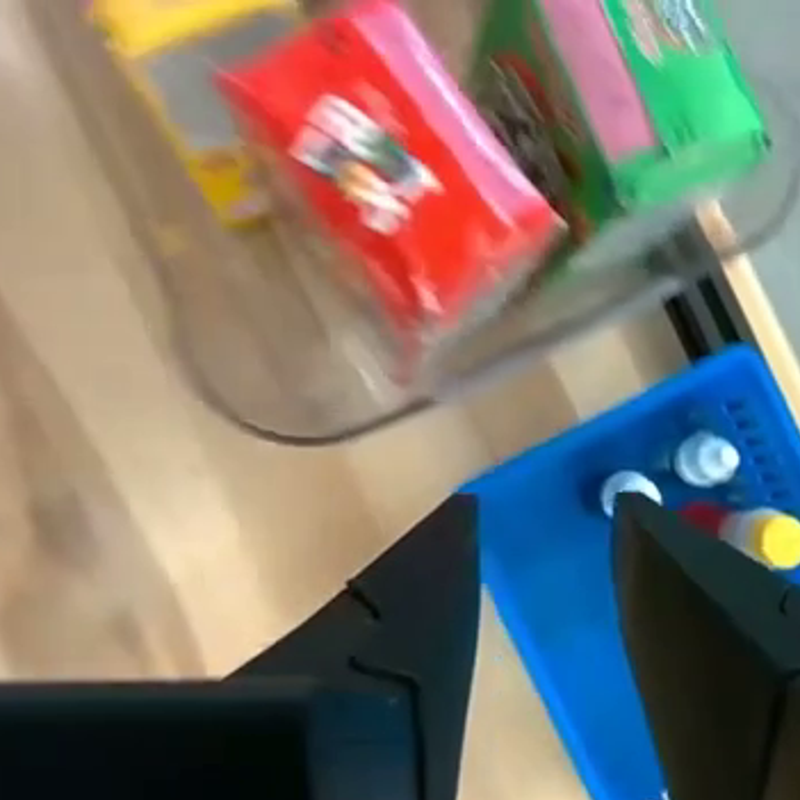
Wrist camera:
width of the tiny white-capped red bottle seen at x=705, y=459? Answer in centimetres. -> 2.2
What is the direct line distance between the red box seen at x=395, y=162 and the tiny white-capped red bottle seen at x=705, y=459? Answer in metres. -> 0.150
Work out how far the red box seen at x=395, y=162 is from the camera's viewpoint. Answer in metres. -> 0.158
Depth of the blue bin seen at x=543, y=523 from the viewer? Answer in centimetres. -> 28.3
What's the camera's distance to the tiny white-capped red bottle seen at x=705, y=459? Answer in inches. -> 10.0
